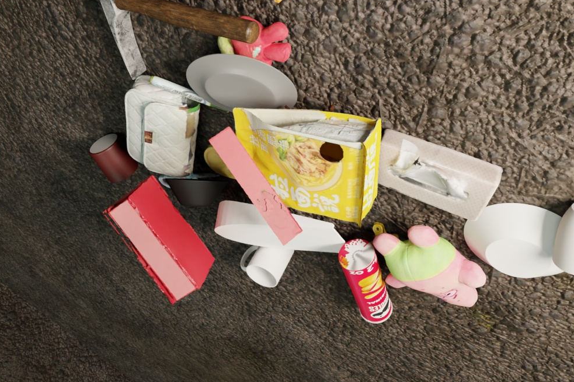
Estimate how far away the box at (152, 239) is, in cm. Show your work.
Edge pixels: (127, 193), (200, 288)
Physical size across the line of sight ~ 24.2 cm
Size in the image = sqrt((200 - 127)**2 + (288 - 193)**2) = 120 px
Focal length ~ 540 px
Depth = focal length * physical size / size in the image = 540 * 24.2 / 120 = 108.9 cm
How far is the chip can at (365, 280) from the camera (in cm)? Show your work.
Edge pixels: (352, 239), (380, 323)
Physical size across the line of sight ~ 17.3 cm
Size in the image = sqrt((380 - 352)**2 + (323 - 239)**2) = 89 px
Depth = focal length * physical size / size in the image = 540 * 17.3 / 89 = 105.0 cm
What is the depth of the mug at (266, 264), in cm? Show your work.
Edge pixels: (240, 261), (289, 261)
Physical size across the line of sight ~ 10.8 cm
Size in the image = 289 - 240 = 49 px
Depth = focal length * physical size / size in the image = 540 * 10.8 / 49 = 119.0 cm
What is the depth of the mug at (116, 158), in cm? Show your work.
Edge pixels: (99, 138), (127, 178)
Physical size across the line of sight ~ 10.7 cm
Size in the image = sqrt((127 - 99)**2 + (178 - 138)**2) = 49 px
Depth = focal length * physical size / size in the image = 540 * 10.7 / 49 = 117.9 cm
